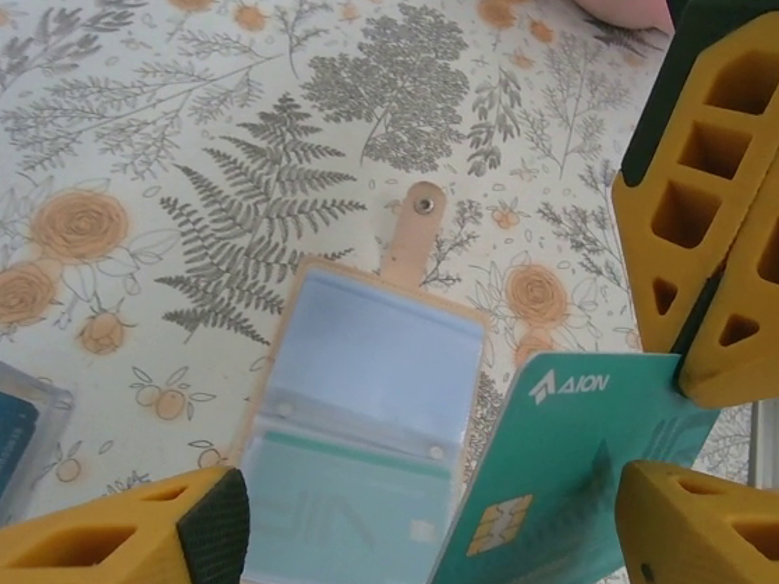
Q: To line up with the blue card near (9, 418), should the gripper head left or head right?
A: Left
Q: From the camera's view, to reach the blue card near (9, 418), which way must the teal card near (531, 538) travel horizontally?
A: Left
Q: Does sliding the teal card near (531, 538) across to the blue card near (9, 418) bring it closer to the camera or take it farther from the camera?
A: Farther
